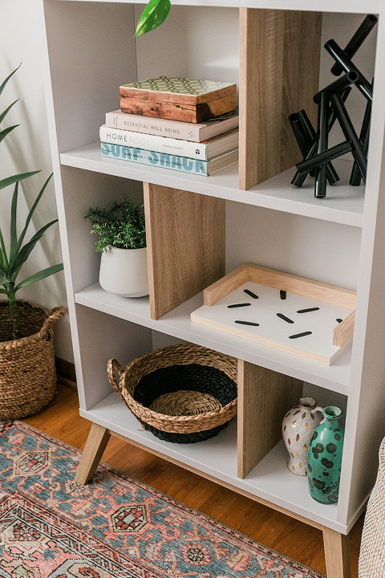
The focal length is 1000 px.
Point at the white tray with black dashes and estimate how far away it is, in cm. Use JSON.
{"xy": [281, 311], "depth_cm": 231.4}
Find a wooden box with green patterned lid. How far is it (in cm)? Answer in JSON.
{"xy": [178, 99], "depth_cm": 211.1}
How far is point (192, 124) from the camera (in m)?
2.114
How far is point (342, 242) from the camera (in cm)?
231.2
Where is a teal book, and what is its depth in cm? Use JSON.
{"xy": [170, 160], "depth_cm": 216.2}
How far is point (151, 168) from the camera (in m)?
2.191
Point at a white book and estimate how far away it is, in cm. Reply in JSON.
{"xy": [173, 144], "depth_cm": 213.7}
